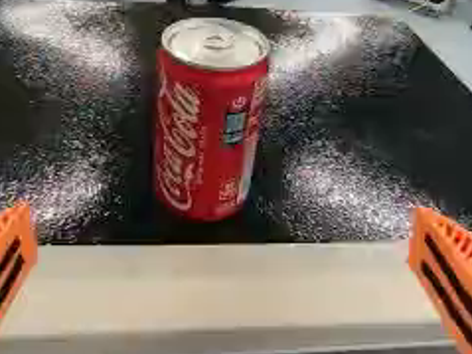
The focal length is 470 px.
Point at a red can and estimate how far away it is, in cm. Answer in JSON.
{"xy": [212, 141], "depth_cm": 24.2}
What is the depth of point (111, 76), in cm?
41.3
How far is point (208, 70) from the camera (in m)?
0.218
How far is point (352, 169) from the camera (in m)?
0.336
